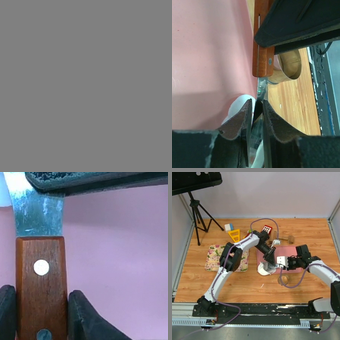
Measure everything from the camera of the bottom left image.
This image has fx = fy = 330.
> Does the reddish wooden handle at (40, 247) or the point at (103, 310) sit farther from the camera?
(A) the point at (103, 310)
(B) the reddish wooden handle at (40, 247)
(A) the point at (103, 310)
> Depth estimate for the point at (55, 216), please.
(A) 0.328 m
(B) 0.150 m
(B) 0.150 m
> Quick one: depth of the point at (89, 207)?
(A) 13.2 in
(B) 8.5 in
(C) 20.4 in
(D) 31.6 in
(B) 8.5 in
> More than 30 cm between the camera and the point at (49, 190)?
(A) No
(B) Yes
(A) No
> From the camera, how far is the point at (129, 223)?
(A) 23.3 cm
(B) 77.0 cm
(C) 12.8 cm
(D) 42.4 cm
(A) 23.3 cm
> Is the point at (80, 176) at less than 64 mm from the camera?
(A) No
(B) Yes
(A) No
